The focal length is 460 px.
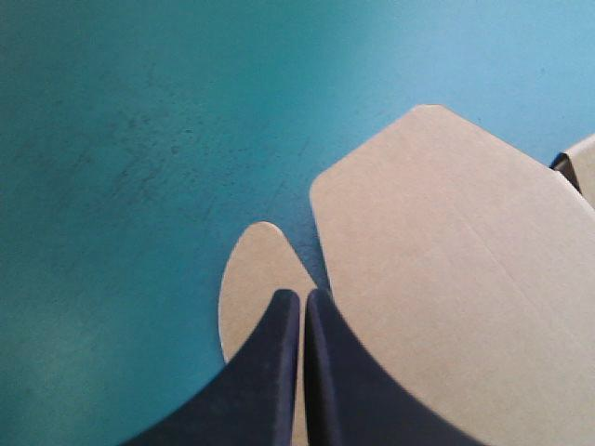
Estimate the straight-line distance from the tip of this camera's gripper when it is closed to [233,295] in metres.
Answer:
0.275

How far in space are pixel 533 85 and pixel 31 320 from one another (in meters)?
0.509

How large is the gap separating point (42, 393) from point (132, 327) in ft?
0.276

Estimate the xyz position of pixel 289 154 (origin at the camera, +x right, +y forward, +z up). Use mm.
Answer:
(-6, 444, 45)

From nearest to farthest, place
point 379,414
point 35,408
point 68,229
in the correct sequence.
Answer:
1. point 379,414
2. point 35,408
3. point 68,229

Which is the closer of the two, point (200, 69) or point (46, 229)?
point (46, 229)

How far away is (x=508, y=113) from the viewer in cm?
44.0

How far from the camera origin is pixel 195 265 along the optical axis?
16.00 inches

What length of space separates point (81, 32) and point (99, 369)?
0.378 metres

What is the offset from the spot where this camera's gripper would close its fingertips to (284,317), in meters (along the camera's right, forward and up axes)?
(-0.004, -0.022, 0.007)

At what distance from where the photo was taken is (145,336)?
1.260 ft

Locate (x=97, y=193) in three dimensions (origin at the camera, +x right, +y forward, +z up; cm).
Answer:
(-19.2, 44.6, 0.7)

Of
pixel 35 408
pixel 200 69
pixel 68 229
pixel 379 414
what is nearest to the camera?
pixel 379 414

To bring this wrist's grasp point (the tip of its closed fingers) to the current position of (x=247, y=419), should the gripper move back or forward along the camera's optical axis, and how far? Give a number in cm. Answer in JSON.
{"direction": "back", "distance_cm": 5.7}

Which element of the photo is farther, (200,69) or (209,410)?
(200,69)

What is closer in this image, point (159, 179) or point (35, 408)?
point (35, 408)

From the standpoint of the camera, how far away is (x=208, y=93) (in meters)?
0.484

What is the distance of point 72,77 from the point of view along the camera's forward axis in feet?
1.671

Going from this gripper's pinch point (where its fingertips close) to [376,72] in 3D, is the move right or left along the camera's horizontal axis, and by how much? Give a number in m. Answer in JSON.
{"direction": "right", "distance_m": 0.081}

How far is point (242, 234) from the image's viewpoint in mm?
413

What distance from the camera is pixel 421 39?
0.485m

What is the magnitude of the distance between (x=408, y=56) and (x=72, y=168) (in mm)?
359

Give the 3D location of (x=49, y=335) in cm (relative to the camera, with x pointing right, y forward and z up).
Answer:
(-20.8, 39.2, -11.4)

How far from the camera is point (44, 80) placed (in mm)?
511

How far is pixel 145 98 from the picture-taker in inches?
19.24

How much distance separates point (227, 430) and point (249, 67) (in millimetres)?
467

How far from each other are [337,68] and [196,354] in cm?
31.0
